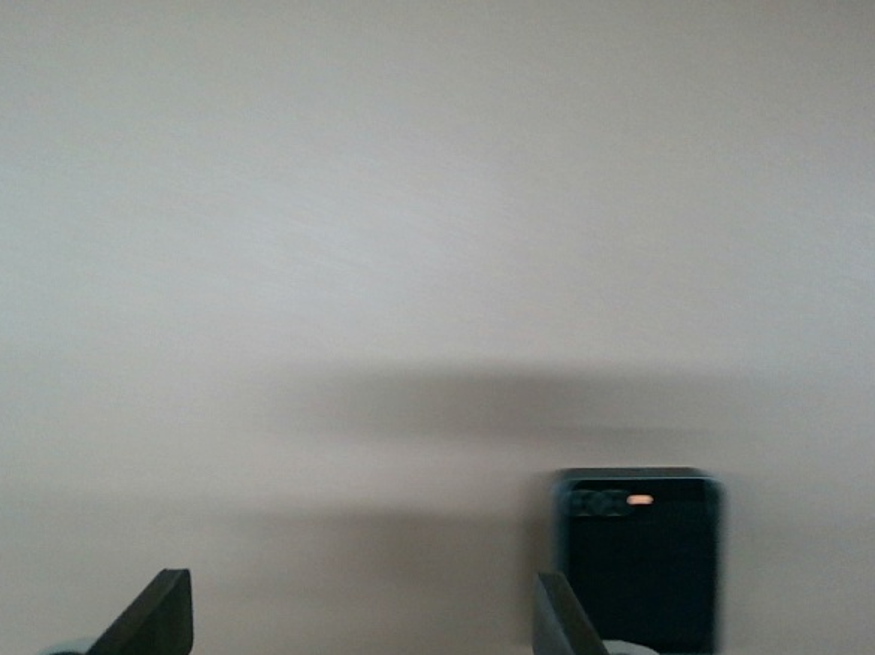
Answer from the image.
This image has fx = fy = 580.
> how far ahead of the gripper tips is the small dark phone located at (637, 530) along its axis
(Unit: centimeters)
~7.8 centimeters
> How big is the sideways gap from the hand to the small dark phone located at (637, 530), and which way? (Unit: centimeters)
right: 11.0 centimeters
